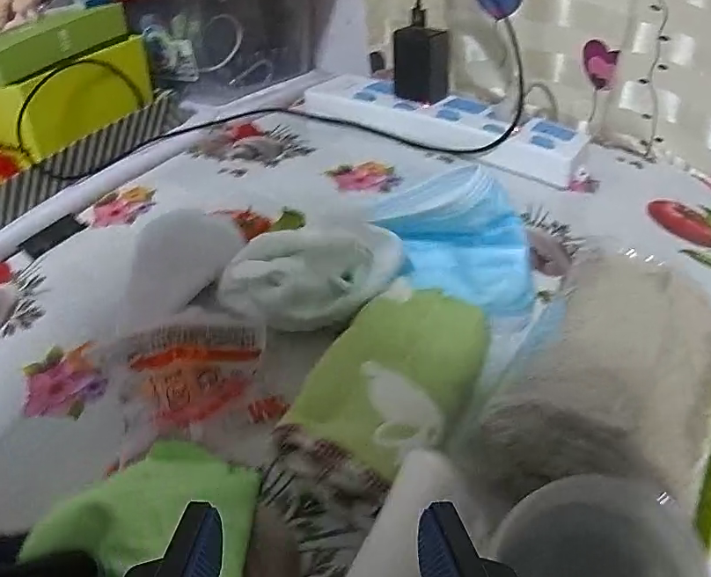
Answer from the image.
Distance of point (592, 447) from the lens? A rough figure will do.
15 centimeters

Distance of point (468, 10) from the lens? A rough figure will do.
48 centimeters

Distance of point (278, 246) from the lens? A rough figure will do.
24 centimeters

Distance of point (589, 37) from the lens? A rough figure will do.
44 centimeters

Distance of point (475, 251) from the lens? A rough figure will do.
25 centimeters

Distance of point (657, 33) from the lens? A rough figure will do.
38 centimeters

